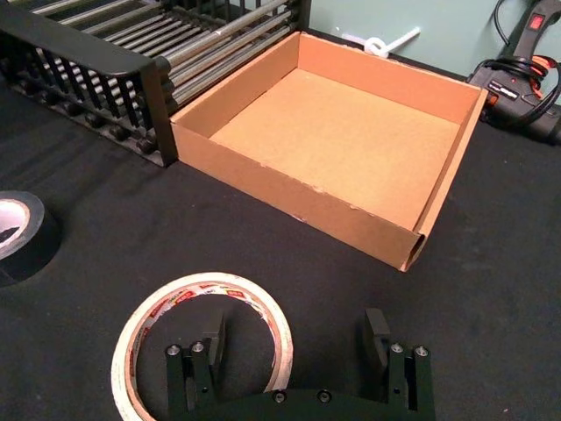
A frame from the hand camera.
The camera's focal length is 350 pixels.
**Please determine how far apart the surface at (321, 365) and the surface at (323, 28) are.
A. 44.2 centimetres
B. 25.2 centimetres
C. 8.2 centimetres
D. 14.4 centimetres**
A.

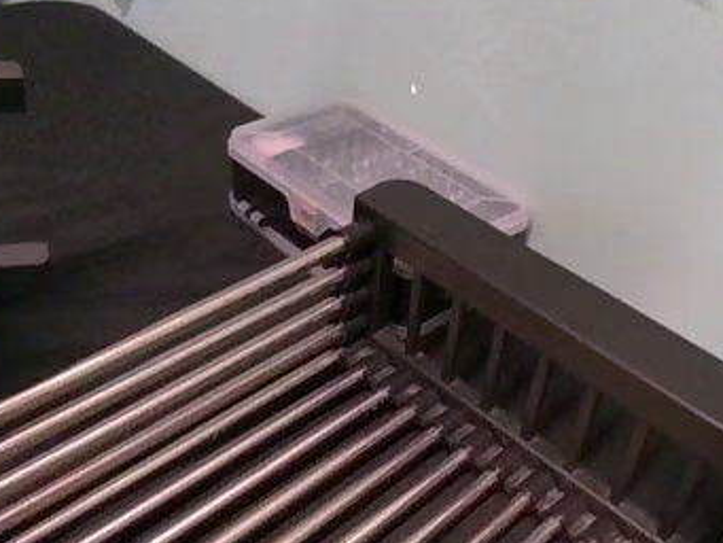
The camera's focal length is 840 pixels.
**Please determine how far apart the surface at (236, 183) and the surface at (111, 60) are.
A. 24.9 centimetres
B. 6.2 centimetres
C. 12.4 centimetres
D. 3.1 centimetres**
A.

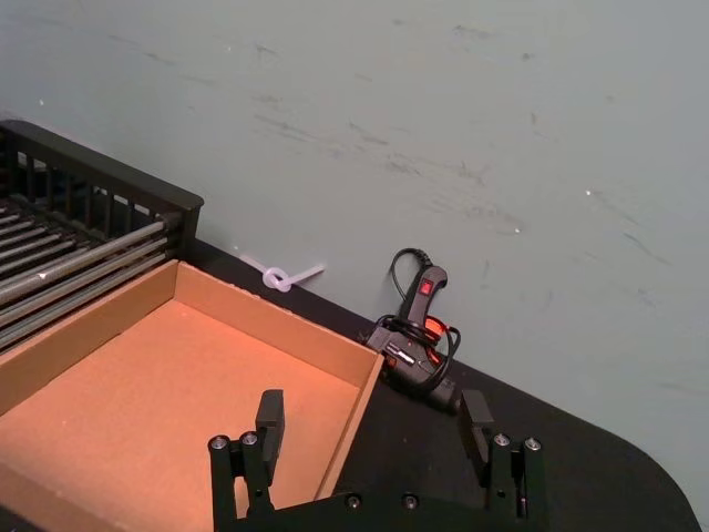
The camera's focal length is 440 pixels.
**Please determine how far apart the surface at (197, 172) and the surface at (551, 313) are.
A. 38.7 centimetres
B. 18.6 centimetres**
A.

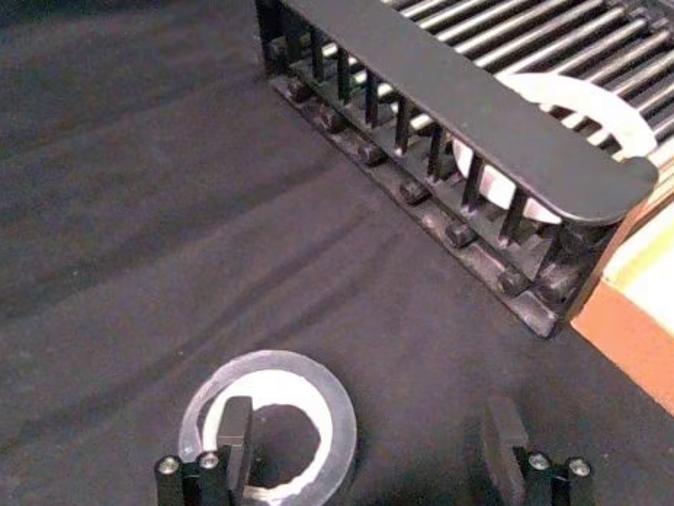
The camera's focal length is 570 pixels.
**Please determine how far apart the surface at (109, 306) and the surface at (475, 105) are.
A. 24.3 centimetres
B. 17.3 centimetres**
B.

